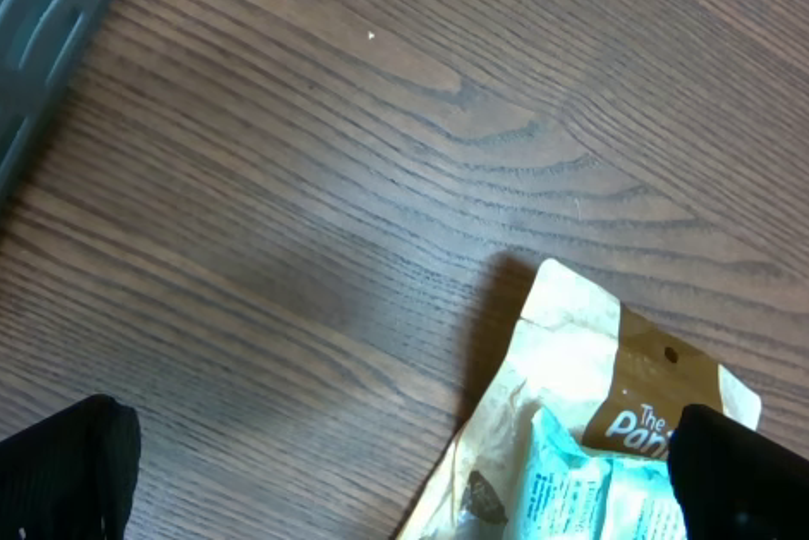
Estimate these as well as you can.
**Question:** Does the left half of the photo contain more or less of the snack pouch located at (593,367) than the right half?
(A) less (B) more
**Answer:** (A)

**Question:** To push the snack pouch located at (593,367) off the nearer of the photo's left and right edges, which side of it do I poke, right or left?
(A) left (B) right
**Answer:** (A)

